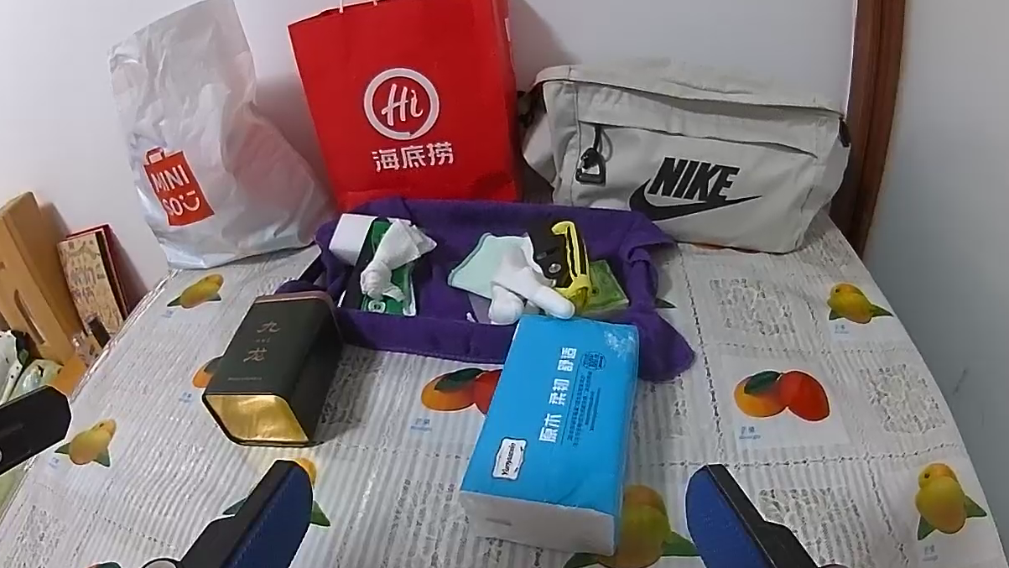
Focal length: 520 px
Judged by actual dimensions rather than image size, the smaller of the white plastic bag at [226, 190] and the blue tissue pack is the blue tissue pack.
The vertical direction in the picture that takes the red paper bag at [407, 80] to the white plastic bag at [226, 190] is down.
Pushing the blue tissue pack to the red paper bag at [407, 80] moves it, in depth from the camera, farther
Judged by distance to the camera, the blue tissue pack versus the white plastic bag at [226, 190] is closer.
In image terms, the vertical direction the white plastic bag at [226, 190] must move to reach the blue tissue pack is down.
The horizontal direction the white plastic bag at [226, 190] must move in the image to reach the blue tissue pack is right.
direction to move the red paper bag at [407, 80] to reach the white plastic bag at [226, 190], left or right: left
